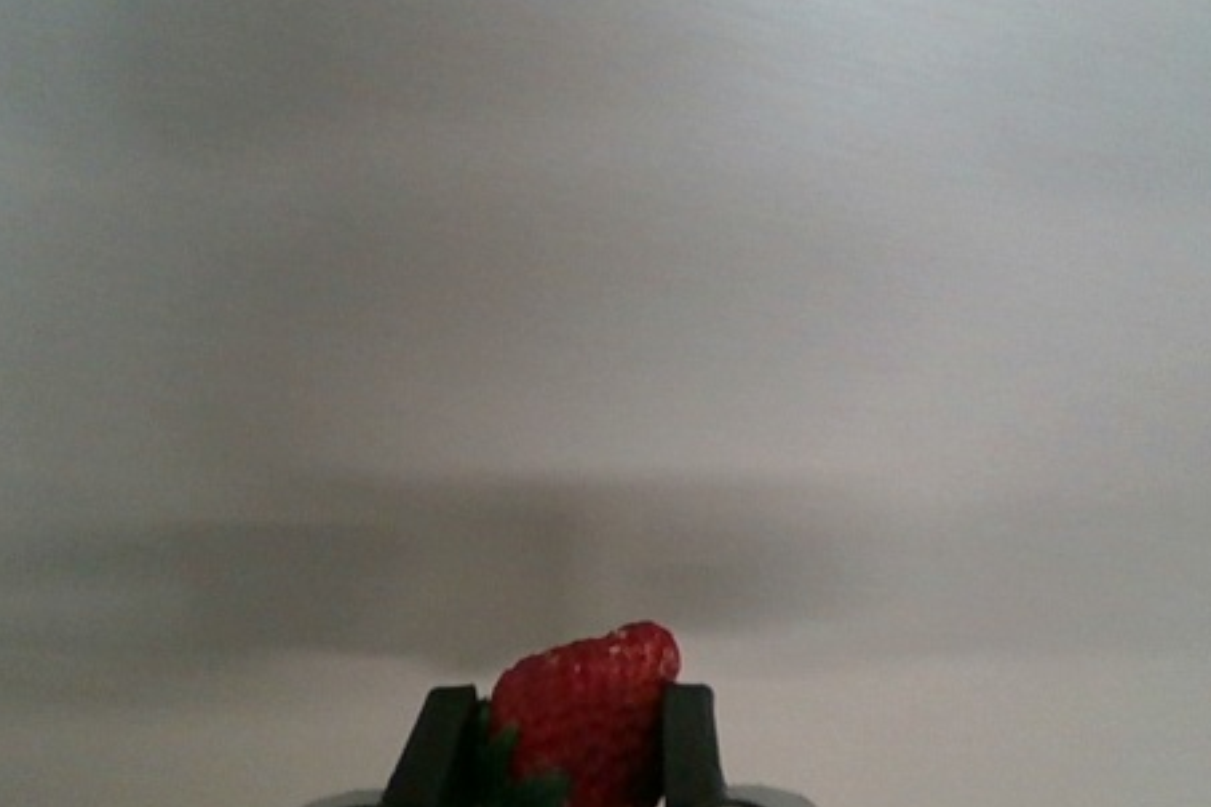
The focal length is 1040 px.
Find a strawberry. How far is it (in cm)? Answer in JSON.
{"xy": [573, 709], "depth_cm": 14.0}
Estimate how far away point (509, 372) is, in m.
0.176
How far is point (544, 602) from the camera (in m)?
0.192
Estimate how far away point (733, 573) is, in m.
0.193
